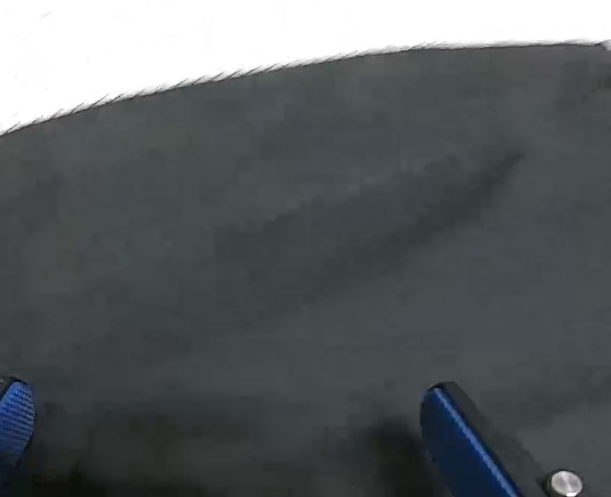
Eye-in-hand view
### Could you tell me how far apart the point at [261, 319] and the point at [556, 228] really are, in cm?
Around 15.9 cm, point to point.

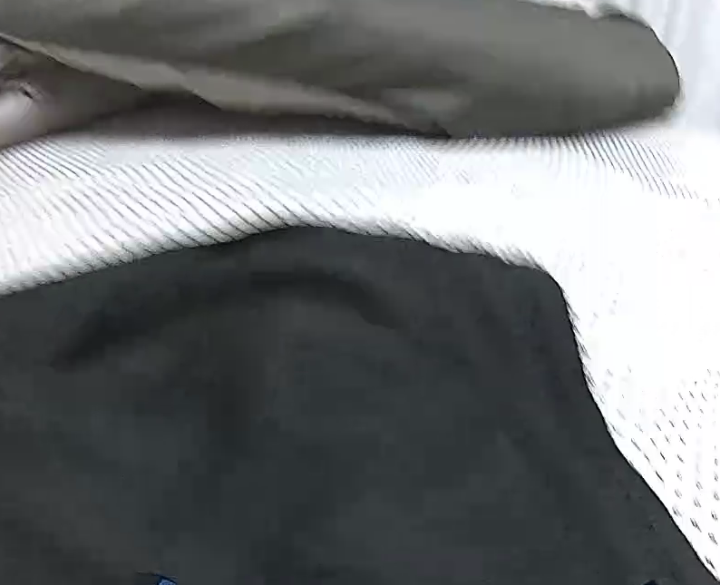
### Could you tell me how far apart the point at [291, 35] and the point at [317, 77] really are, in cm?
Around 4.8 cm, point to point.

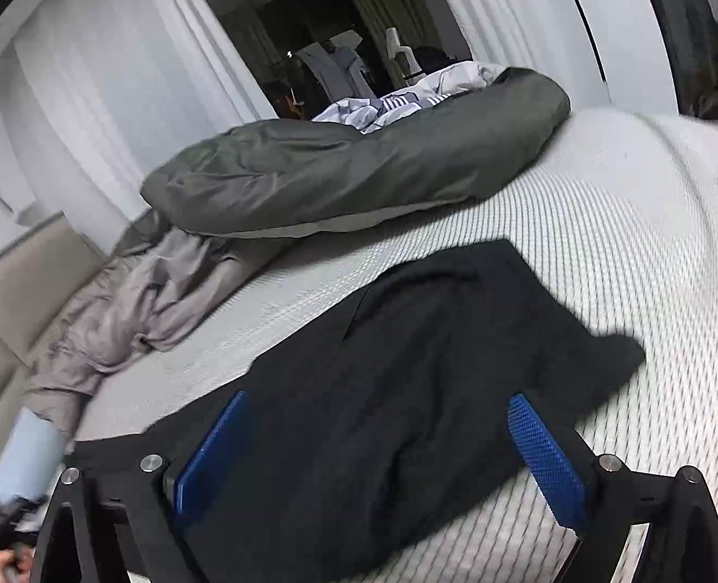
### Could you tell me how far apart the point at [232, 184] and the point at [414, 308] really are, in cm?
Around 47.3 cm, point to point.

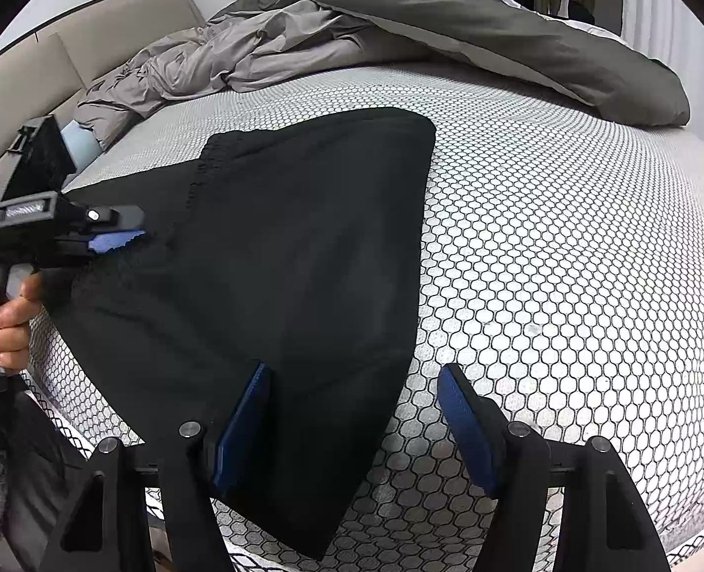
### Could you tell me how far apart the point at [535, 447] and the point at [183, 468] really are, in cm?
Around 8.8 cm, point to point.

